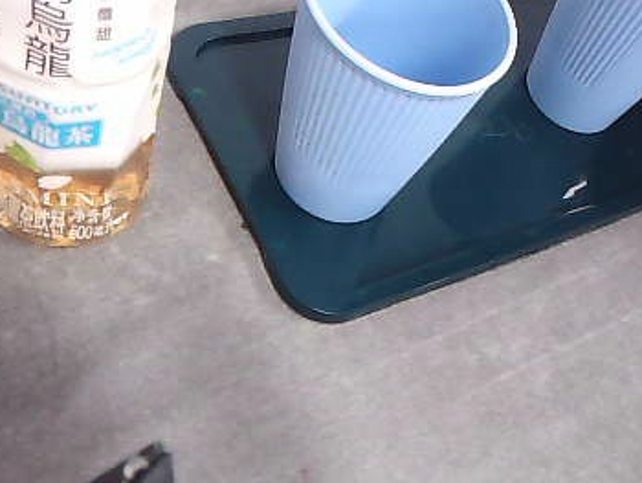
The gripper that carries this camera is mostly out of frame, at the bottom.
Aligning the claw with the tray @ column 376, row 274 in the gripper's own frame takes 2.3cm to the left and 6.4cm down.
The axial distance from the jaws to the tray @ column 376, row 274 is 24.3cm.
